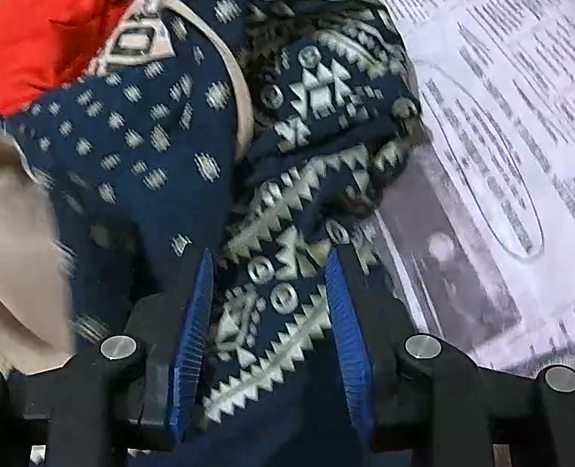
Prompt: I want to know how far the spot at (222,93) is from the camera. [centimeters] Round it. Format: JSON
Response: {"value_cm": 21}

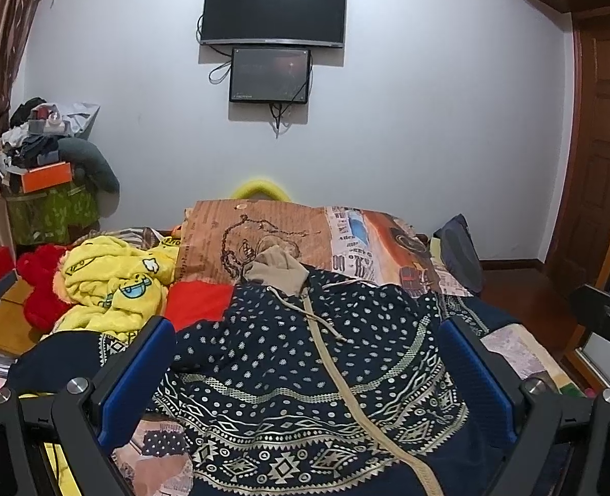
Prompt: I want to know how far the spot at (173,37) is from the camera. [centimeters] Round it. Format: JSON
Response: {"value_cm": 130}

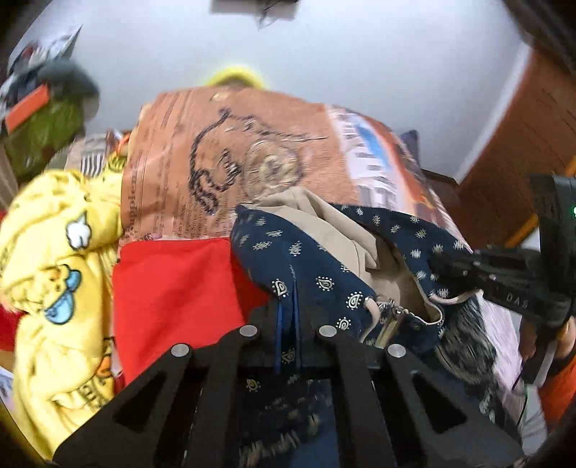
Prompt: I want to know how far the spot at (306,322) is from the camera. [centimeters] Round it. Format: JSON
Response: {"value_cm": 8}

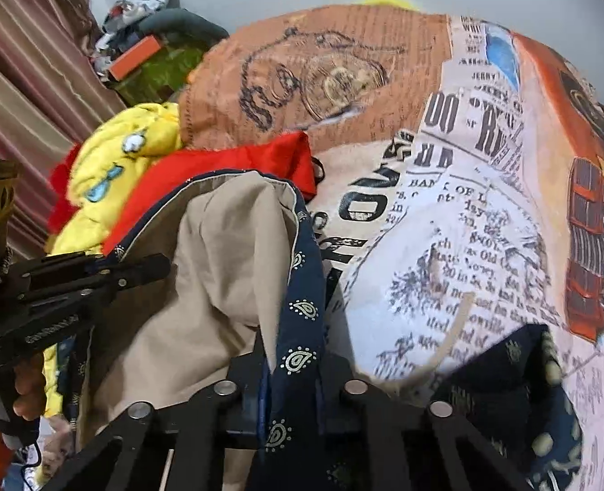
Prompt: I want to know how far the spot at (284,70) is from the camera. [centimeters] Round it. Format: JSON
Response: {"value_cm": 36}

